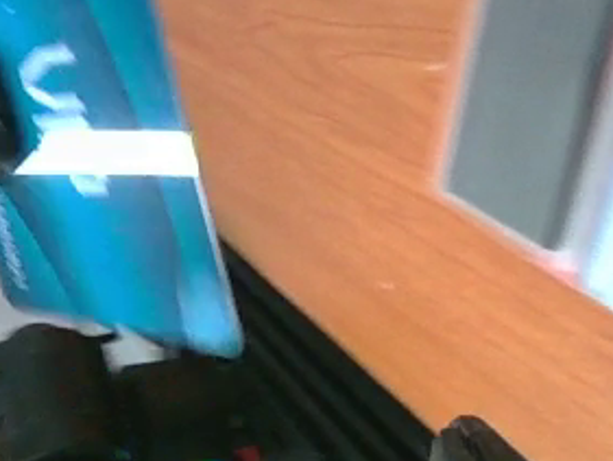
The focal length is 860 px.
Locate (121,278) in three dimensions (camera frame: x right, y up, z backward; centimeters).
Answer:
(-2.7, -0.7, -12.2)

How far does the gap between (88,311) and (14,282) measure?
0.017 metres

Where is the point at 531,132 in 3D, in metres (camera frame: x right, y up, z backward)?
(0.073, 0.033, -0.286)

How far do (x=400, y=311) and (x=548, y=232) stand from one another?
0.090 meters

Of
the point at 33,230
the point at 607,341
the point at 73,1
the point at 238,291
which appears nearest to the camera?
the point at 73,1

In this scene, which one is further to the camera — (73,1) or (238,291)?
(238,291)

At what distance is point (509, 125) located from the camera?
295mm

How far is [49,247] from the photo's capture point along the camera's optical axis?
0.129m

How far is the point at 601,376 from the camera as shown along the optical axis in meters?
0.273

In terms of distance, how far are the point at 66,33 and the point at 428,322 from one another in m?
0.251

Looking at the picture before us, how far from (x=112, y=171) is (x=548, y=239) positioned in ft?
0.639

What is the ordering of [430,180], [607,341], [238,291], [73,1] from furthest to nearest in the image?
[238,291] → [430,180] → [607,341] → [73,1]

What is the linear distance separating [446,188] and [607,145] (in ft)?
0.251

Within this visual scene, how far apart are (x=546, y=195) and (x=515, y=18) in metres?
0.060

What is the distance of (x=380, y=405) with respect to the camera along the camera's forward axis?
37.3 cm

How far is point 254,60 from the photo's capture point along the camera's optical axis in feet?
1.472

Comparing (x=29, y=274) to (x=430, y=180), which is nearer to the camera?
(x=29, y=274)

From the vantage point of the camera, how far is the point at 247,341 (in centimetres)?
46.6

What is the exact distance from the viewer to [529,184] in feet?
0.942

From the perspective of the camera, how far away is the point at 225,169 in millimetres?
484

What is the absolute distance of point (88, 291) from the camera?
5.04 inches

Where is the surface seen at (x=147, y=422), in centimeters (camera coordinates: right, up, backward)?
(-8.0, -9.5, -43.0)

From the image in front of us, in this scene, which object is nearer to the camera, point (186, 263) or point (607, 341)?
point (186, 263)
